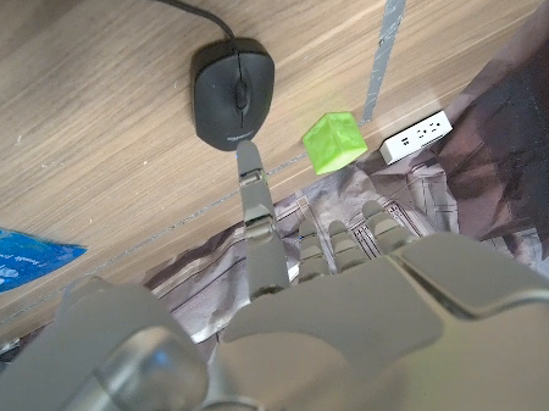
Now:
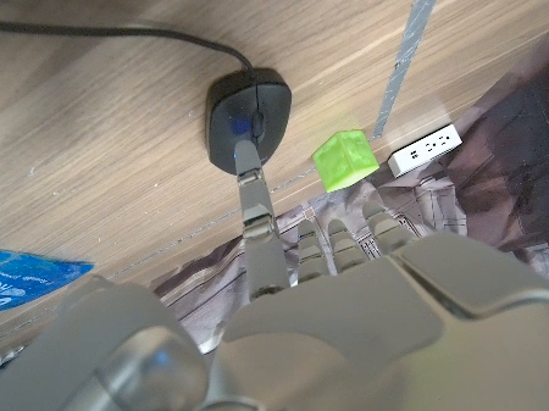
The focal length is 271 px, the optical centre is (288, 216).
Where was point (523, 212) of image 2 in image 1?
[513, 198]
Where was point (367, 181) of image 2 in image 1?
[360, 168]
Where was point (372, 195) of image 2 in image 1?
[364, 183]
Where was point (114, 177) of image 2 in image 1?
[102, 151]
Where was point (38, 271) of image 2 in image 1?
[30, 251]
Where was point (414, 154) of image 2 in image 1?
[405, 141]
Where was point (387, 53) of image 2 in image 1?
[369, 28]
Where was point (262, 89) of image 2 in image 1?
[245, 58]
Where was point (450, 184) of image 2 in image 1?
[441, 171]
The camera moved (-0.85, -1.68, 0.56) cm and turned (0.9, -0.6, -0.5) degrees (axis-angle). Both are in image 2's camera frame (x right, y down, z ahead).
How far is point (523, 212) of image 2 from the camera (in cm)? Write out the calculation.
In image 1: (513, 198)
Lens distortion: small
Without the rotation = (513, 198) rotated by (-0.9, 0.6, 0.5) degrees = (518, 204)
Shift in y = 204 − 212 = -8 px, too small to triangulate
Depth by eye ≈ 61.4 cm
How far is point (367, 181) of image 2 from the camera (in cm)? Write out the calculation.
In image 1: (360, 168)
Lens distortion: small
Without the rotation = (360, 168) rotated by (-0.9, 0.6, 0.5) degrees = (363, 173)
Shift in y = 173 − 181 = -8 px, too small to triangulate
Depth by eye ≈ 68.6 cm
